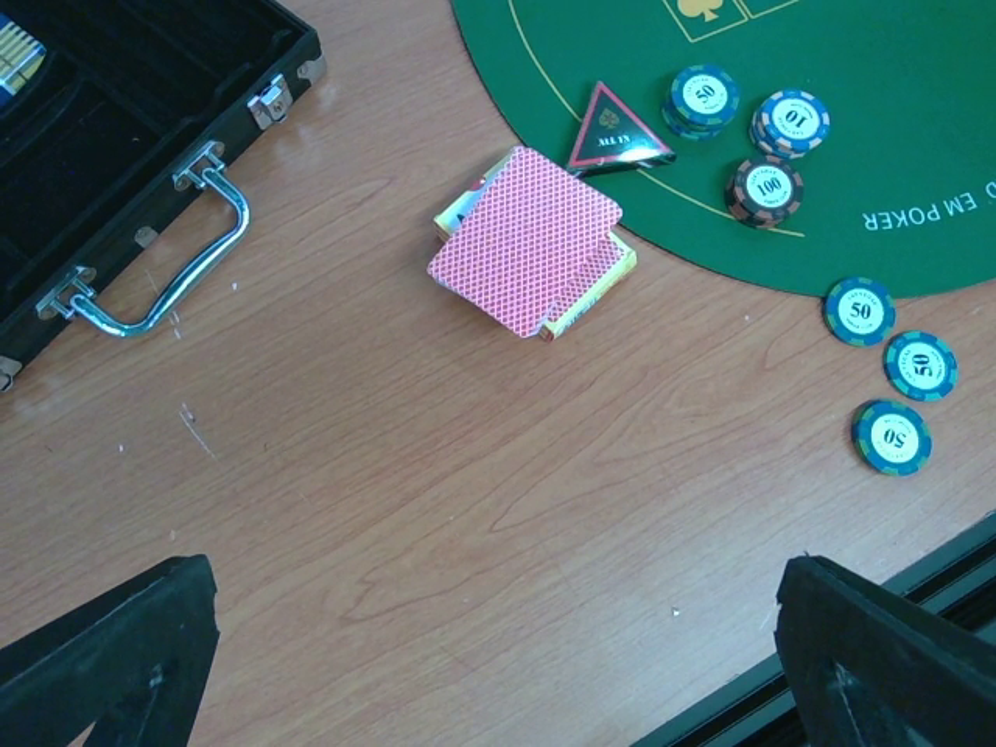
With a left-right mirroring error, which side of the gripper would the blue chip located at column 922, row 364 show up on in the camera image, right or left?
left

Where should a robot be, right or left of the blue chip located at column 922, row 364, to push it away from the side edge of the picture it's nearest?
right

